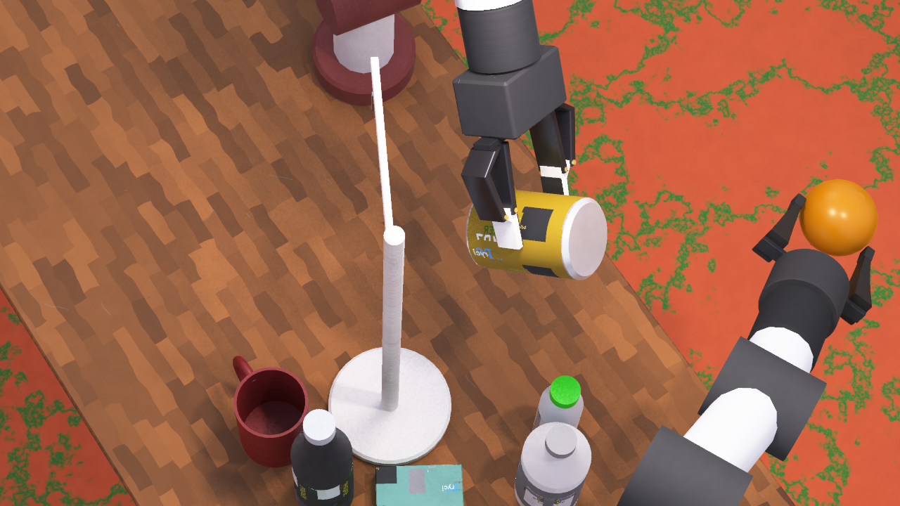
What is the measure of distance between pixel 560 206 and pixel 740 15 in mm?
1420

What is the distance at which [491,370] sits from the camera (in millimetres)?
2063

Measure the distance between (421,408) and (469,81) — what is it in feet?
1.584

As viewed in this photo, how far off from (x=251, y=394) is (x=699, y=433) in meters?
0.508

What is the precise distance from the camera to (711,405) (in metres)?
1.750

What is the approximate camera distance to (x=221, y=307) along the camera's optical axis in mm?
2079

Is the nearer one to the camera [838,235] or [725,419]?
[725,419]

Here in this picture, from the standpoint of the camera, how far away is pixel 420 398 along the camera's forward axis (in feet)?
6.673

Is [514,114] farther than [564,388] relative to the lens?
No

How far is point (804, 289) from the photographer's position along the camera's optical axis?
1.874 meters

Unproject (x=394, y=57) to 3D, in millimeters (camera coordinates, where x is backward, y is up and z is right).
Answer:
(-2163, 217, -61)

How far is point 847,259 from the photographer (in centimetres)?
289.2

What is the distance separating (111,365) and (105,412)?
5.2cm

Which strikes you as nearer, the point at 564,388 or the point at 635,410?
the point at 564,388

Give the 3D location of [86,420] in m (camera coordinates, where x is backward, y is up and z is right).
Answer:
(-2.026, -0.175, -0.379)

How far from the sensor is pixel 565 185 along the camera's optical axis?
1768 mm

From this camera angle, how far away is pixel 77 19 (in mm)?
2207

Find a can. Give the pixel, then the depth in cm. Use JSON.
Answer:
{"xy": [546, 237], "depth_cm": 170.6}
